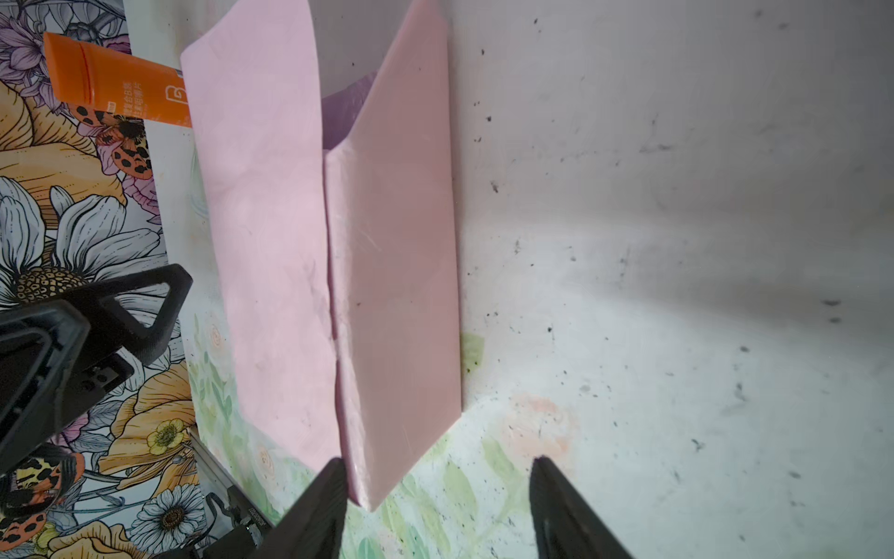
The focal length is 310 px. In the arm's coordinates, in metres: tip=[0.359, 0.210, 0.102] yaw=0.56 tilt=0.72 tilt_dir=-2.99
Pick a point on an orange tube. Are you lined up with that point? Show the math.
Orange tube: at (110, 82)
Going straight down, the gripper lands at: (540, 372)
Error right in the image ≈ -0.390 m
Error up in the image ≈ 0.194 m
Image right, in the arm's axes = (cos(yaw), sin(yaw)) = (cos(0.56), sin(0.56)) = (0.847, 0.531)
Image up, in the arm's axes = (-sin(yaw), cos(yaw)) = (-0.531, 0.847)
Move = error right × image right + error up × image up = -0.390 × (0.847, 0.531) + 0.194 × (-0.531, 0.847) = (-0.433, -0.043) m
Goal = tip + move = (0.359, 0.210) + (-0.433, -0.043) = (-0.074, 0.167) m
Length of the move = √((-0.433)² + (-0.043)²) = 0.435 m
Lined up (within 0.02 m)? 0.435 ≥ 0.02, so no
